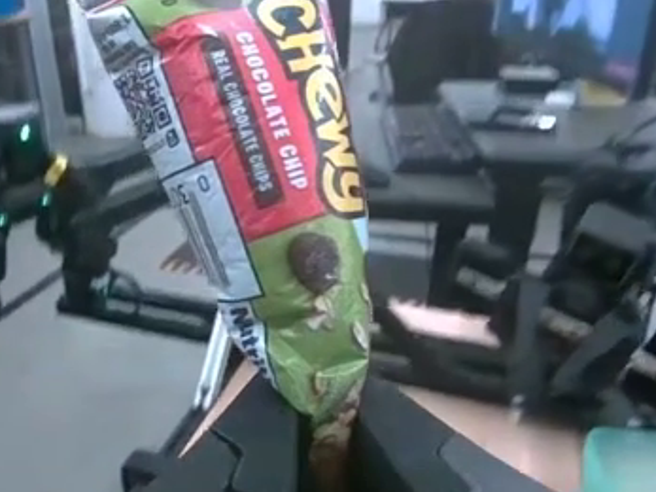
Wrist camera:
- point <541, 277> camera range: 48.6cm
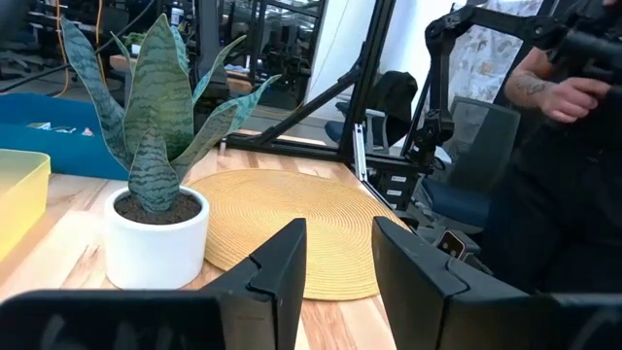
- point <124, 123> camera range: 24.2cm
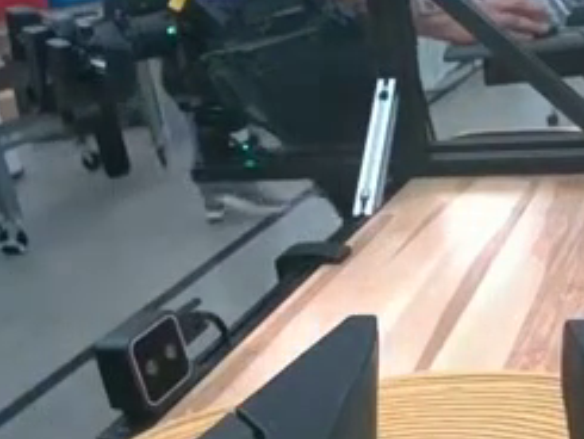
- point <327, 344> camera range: 9.5cm
